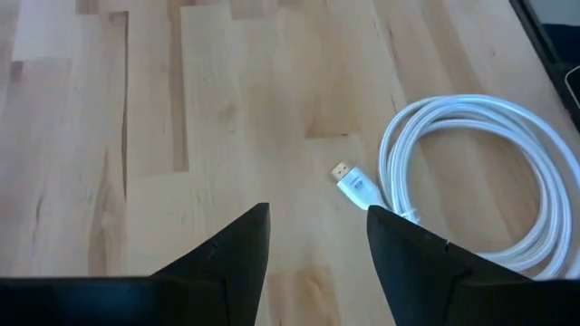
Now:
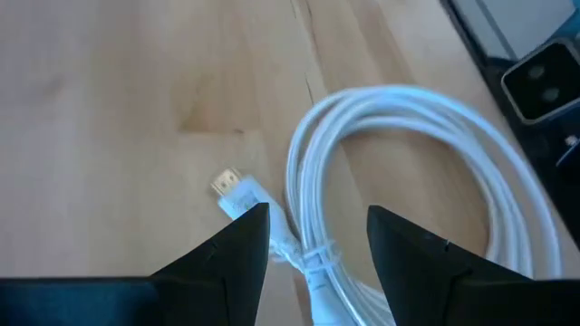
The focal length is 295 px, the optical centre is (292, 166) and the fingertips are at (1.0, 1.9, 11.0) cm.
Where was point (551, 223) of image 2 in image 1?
out of view
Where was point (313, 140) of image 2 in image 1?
[399, 139]
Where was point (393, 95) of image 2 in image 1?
[462, 103]
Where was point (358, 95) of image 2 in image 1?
[434, 103]
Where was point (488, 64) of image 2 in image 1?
[556, 61]
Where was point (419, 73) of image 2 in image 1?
[486, 78]
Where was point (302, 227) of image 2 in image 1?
[392, 200]
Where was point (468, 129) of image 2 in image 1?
[528, 128]
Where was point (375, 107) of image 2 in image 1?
[448, 112]
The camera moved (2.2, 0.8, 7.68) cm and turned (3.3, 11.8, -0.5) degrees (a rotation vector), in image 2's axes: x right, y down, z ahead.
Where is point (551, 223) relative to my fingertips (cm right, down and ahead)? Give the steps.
Same point in image 1: out of view, so can't triangulate
Depth ≈ 17.4 cm
Right of the camera ≈ 15.5 cm
Down from the camera ≈ 3.4 cm
Offset = (right, down, depth) - fingertips = (15.5, 3.4, 17.4) - (1.0, 1.9, 11.0) = (14.5, 1.5, 6.4) cm
Would closing now pinch that exact spot? no
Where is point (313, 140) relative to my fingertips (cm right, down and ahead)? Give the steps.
Same point in image 1: (399, 139)
Lens distortion: small, but there's too little parallax to triangulate reliably
Depth ≈ 15.4 cm
Right of the camera = (x - centre x) × depth / focal length = (313 - 292) × 15.4 / 295 = 1.1 cm
Down from the camera = (y - centre y) × depth / focal length = (140 - 166) × 15.4 / 295 = -1.4 cm
Offset = (right, down, depth) - fingertips = (1.1, -1.4, 15.4) - (1.0, 1.9, 11.0) = (0.1, -3.3, 4.4) cm
Would closing now pinch that exact spot? no
